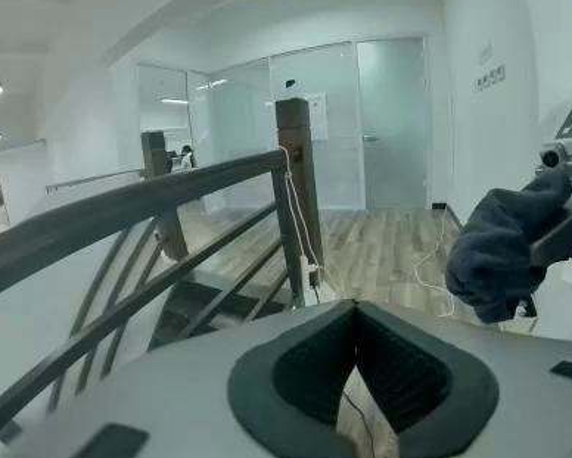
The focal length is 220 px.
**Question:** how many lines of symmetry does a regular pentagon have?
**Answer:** A regular pentagon has five lines of symmetry.

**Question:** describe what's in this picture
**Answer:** An indoor landing with a dark stair railing, frosted glass partitions and a door behind it, a dark cloth on the right, and a black gripper in the foreground.

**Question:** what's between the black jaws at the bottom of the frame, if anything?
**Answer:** no object, they're empty

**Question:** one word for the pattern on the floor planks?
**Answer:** woodgrain

**Question:** From the camera, how far is the spot at (210,215) (feet)?
**Answer:** 12.5

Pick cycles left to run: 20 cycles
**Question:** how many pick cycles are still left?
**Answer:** 20 cycles

**Question:** Between the spot at (466,30) and the cloth located at (507,249), which is further from where the shot was taken?
**Answer:** spot at (466,30)

